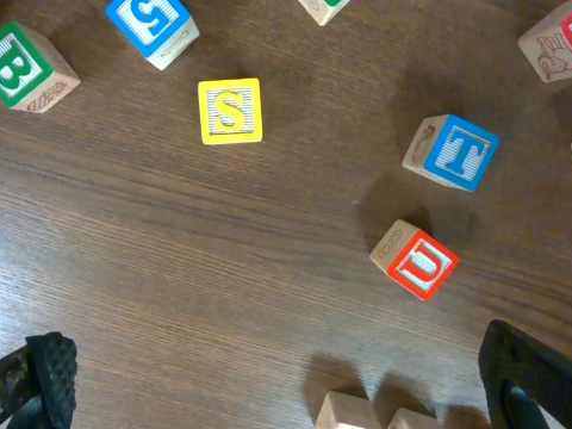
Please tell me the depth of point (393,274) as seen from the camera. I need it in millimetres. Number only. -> 210
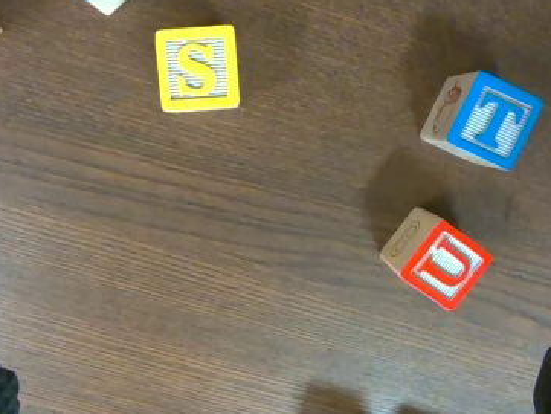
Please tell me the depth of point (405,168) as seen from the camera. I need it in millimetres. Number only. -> 231
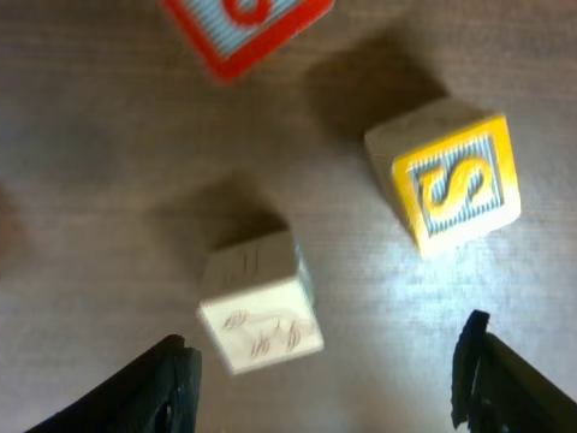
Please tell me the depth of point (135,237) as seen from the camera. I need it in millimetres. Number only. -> 135
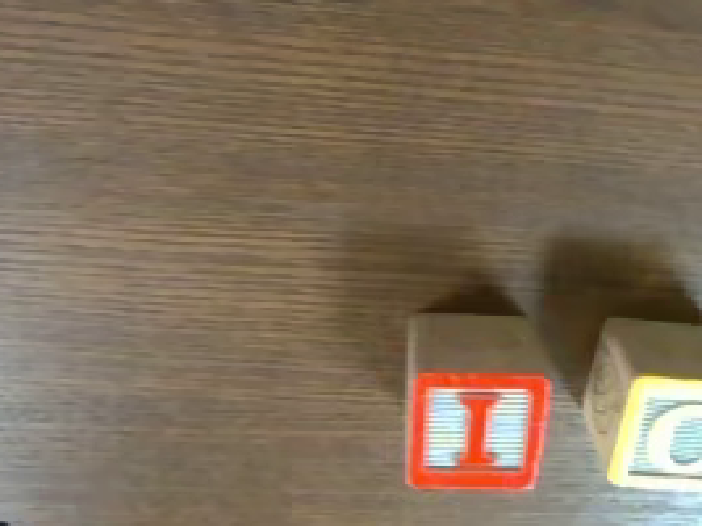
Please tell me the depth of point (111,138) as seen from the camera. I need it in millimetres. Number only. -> 200
